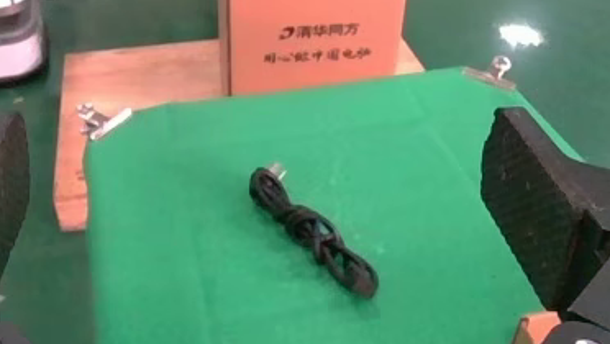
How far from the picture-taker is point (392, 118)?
0.99 m

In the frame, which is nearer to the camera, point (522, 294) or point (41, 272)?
point (522, 294)

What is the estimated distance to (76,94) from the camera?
2.21 m

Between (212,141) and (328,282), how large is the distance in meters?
0.27

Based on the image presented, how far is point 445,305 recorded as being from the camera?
75.1 cm

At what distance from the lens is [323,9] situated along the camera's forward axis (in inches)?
65.64

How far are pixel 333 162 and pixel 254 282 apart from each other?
0.717 feet

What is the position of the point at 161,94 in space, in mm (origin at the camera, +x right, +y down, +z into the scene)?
(-456, -246, 2219)

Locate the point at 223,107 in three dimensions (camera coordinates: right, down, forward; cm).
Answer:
(-11.5, -9.1, 99.7)

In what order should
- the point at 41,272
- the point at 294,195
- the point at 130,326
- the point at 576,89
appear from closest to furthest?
the point at 130,326
the point at 294,195
the point at 41,272
the point at 576,89

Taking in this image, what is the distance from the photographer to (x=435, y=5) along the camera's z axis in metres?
2.76

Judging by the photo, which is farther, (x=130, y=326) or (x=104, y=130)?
(x=104, y=130)

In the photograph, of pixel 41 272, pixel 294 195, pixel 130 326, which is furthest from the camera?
pixel 41 272

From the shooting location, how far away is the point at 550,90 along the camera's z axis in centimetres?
237.1

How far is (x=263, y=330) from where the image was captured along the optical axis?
71.4 cm

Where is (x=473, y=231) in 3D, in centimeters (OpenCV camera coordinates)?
(18.3, 6.4, 83.4)

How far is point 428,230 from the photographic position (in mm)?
830

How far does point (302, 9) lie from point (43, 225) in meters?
0.91

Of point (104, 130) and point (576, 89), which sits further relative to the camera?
point (576, 89)

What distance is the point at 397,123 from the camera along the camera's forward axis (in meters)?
0.99

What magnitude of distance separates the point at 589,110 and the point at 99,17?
1764mm

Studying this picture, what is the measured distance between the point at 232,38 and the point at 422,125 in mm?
794

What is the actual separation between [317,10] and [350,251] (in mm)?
1003
